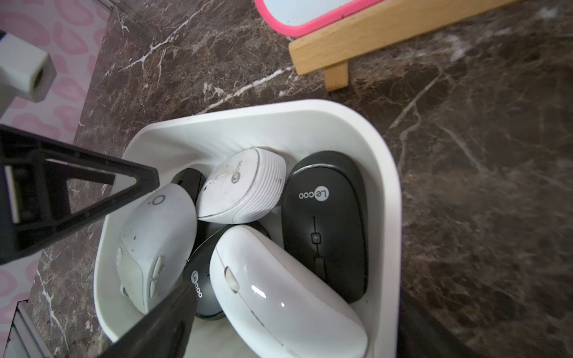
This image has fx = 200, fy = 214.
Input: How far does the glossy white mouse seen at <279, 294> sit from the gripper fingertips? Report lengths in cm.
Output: 0.4
